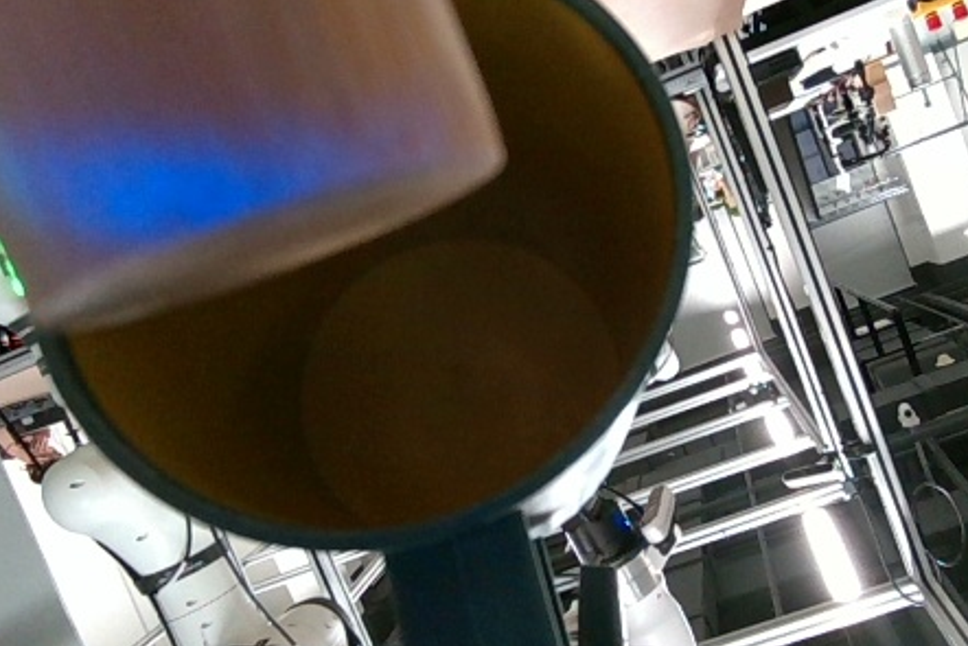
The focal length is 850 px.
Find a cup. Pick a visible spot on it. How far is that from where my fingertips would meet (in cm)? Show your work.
Where the fingertips would meet: pixel (531, 643), depth ≈ 16.4 cm
Cup: pixel (415, 399), depth ≈ 17.4 cm
Forward = object depth − fingertip depth = 17.4 − 16.4 = 1.0 cm
Right of the fingertips ≈ -2.5 cm
Down from the fingertips ≈ -4.6 cm
Total distance = √(forward² + right² + down²) = √(1.0² + (-2.5)² + (-4.6)²) = 5.3 cm
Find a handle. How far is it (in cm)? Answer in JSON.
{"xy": [474, 596], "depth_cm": 10.4}
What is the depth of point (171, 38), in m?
0.075
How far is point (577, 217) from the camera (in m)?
0.155
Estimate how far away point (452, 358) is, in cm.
17.6
